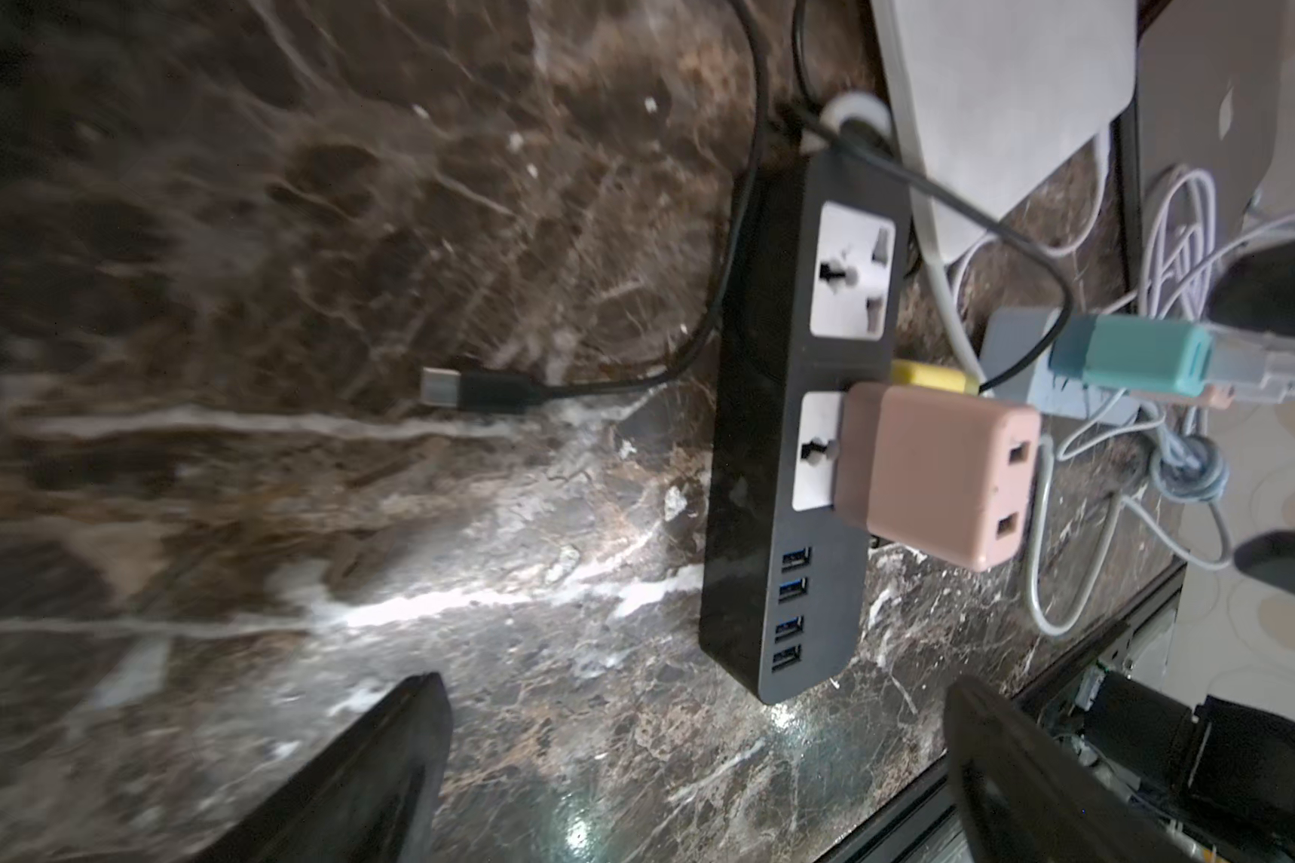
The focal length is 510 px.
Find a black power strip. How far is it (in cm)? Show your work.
Location: (805, 472)
Edge pixels: (762, 701), (831, 150)
Apparent size = sqrt((831 - 762)^2 + (701 - 150)^2) = 555 px
True size: about 15.2 cm
Distance from the camera = focal length * true size / apparent size = 510 * 15.2 / 555 = 14.0 cm
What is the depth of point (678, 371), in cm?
15.1
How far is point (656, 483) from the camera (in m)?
0.158
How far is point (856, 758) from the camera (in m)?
0.252
